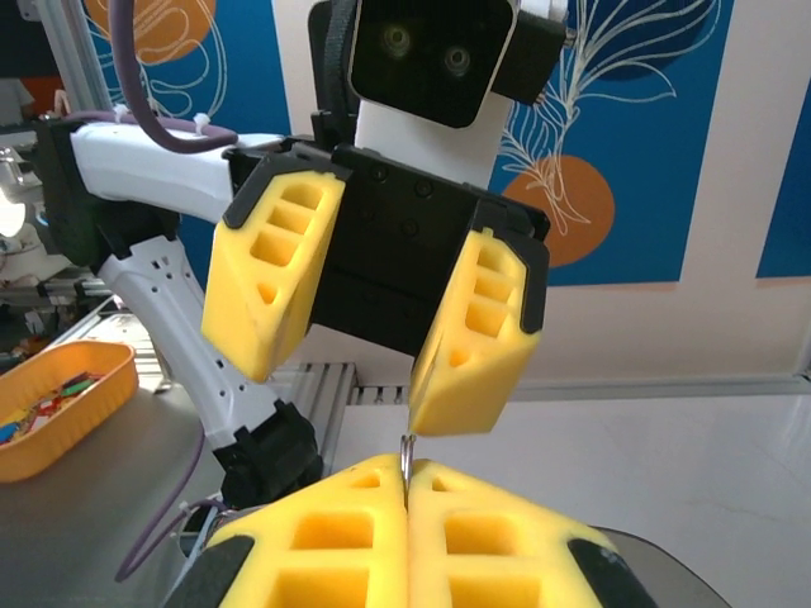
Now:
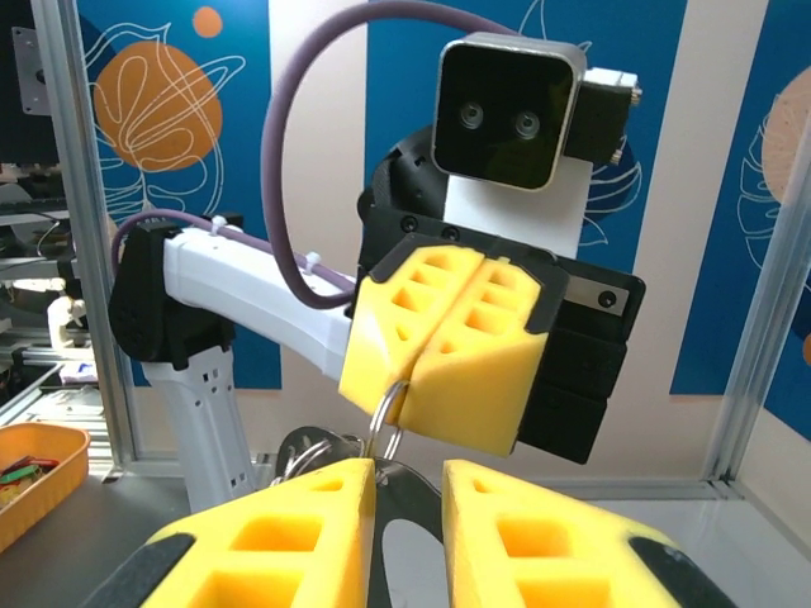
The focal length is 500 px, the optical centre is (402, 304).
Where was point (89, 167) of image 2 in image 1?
[87, 67]
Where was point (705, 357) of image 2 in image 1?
[803, 231]
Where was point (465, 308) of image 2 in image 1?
moved
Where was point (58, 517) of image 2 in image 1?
[113, 424]
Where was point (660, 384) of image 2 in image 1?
[745, 268]
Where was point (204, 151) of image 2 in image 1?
[202, 33]
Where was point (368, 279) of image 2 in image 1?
moved
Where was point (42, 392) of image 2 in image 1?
[101, 317]
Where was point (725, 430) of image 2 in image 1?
out of view
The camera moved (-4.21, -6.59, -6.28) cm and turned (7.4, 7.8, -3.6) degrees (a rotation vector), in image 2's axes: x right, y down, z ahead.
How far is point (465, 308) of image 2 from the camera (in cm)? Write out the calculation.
Match in image 1: it moved, so can't triangulate
Depth by eye ≈ 12.8 cm
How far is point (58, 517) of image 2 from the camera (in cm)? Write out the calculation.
Match in image 1: (113, 424)
Lens distortion: small
With the camera's turn undone = (113, 424) rotated by (-7.4, -7.8, 3.6) degrees = (-12, 487)
Parallax in x = -12 - 58 = -70 px
Pixels from centre = -12 - 402 = -414 px
Depth = (focal length × move right - pixels from centre × move ahead) / parallax = (500 × (-4.21) - (-414) × (-6.28)) / (-70) = (-2105 - 2599.92) / (-70) = -4704.92 / (-70) = 67.2 cm
